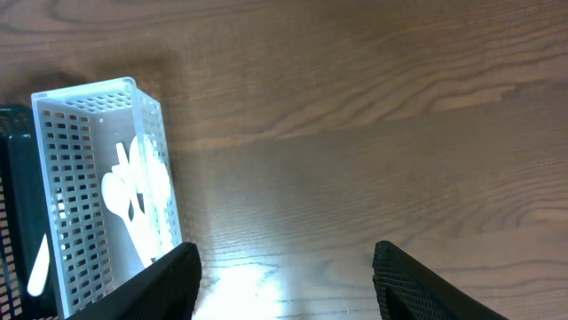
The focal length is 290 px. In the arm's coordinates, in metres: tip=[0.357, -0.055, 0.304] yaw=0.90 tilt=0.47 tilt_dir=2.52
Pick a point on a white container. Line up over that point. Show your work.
White container: pixel (91, 116)
Where the gripper would land: (286, 191)
Error right in the image ≈ -0.280 m
Error up in the image ≈ 0.103 m
Image right, in the arm's axes = (cos(yaw), sin(yaw)) = (cos(0.90), sin(0.90)) = (0.622, 0.783)
Image up, in the arm's axes = (-sin(yaw), cos(yaw)) = (-0.783, 0.622)
Move = error right × image right + error up × image up = -0.280 × (0.622, 0.783) + 0.103 × (-0.783, 0.622) = (-0.255, -0.155) m
Target = tip + move = (0.357, -0.055) + (-0.255, -0.155) = (0.102, -0.210) m
Length of the move = √((-0.255)² + (-0.155)²) = 0.298 m
Lined up to begin with (within 0.02 m)? 0.298 ≥ 0.02, so no
